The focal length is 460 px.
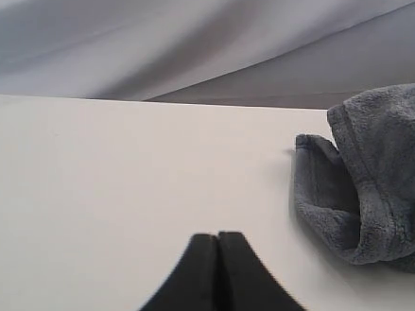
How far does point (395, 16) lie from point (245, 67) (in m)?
0.344

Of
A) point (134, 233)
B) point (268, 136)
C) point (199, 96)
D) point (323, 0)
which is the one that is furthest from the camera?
point (199, 96)

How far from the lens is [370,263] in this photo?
0.359 m

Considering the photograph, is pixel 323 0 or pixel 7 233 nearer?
pixel 7 233

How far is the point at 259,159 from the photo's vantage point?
0.517m

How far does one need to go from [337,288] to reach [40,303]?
0.726 ft

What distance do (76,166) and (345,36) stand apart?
2.467 feet

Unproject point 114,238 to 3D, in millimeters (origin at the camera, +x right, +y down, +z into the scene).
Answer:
(-81, 73, 406)

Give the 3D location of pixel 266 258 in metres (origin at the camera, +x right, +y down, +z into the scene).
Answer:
(0.048, 0.082, 0.370)

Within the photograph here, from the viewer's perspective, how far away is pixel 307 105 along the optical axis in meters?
1.159

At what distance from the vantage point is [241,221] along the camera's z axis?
422 mm

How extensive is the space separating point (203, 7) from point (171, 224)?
71.3 centimetres

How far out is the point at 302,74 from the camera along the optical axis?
1.110 m

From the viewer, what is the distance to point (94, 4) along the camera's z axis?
1.004 m

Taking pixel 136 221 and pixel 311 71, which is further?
pixel 311 71

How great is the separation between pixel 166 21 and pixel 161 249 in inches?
29.70

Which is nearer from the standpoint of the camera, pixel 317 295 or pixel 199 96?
pixel 317 295

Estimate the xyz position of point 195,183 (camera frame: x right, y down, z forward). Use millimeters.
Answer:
(-13, 28, 480)

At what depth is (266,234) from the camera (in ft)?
1.324

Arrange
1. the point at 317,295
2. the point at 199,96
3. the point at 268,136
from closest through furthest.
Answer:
the point at 317,295
the point at 268,136
the point at 199,96

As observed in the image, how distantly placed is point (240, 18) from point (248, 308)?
3.329ft

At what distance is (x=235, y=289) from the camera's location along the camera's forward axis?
0.089 meters

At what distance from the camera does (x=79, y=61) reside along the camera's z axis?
42.85 inches
